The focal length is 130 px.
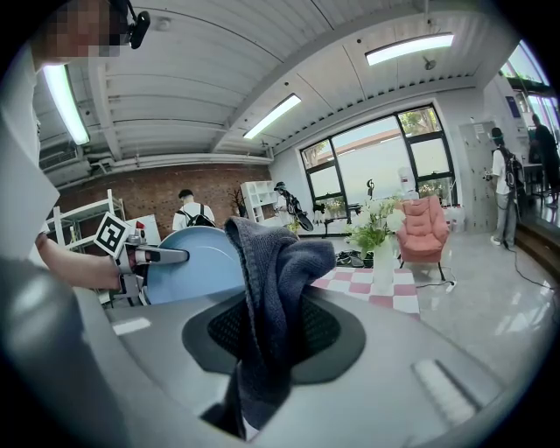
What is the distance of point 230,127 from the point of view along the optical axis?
2033 mm

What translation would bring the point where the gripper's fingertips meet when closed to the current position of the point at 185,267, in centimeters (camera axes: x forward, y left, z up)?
(10.6, 16.1, -3.5)

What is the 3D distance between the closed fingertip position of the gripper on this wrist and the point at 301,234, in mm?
3987

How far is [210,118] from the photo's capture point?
1.853 m

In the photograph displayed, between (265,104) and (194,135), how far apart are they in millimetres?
1501

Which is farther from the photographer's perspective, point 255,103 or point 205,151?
point 205,151

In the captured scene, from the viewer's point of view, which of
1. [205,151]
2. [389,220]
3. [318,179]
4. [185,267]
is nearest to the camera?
[185,267]

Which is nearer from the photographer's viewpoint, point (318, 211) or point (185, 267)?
point (185, 267)

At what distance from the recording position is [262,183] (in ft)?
12.068

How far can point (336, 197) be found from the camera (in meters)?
3.301

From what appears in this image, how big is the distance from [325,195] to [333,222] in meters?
0.805

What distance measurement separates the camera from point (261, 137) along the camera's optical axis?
3.060 m

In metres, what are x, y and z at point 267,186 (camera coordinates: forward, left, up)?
(3.783, 0.245, 0.983)

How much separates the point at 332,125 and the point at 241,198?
2928 mm

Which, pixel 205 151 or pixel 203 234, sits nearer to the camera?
pixel 203 234

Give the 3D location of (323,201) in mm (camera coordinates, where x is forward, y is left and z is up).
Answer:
(3598, -1344, 533)

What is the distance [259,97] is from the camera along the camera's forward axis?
148.1 cm

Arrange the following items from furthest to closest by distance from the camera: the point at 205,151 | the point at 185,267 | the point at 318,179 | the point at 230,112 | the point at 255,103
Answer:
the point at 318,179 → the point at 205,151 → the point at 230,112 → the point at 255,103 → the point at 185,267

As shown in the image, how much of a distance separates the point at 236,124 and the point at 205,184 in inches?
60.25

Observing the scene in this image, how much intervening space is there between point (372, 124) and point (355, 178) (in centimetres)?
136.1

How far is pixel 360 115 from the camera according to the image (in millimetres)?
2152

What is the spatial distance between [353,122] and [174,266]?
3.696m

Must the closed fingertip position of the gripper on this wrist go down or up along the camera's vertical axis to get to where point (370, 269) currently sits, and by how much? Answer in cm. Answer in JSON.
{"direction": "down", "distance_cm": 17.7}

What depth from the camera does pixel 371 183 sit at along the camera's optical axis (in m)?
2.197

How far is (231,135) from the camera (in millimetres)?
2557

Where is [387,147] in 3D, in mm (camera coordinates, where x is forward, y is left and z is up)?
(2180, -2450, 1608)

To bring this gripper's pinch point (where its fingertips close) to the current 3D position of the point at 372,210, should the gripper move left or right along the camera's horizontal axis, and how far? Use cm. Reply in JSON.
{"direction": "right", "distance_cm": 28.9}
